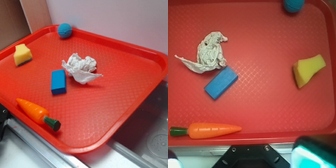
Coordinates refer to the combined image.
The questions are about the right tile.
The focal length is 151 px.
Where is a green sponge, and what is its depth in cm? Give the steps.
Position in the image: (308, 70)
Edge pixels: (295, 78), (321, 55)
Size in pixels = sqrt((321 - 295)^2 + (78 - 55)^2) = 35 px
Actual size ≈ 6.9 cm
Distance from the camera = focal length * actual size / size in pixels = 151 * 6.9 / 35 = 29.8 cm
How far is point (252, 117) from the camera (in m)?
0.287
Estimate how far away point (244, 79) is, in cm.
29.2
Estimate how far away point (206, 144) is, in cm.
26.6
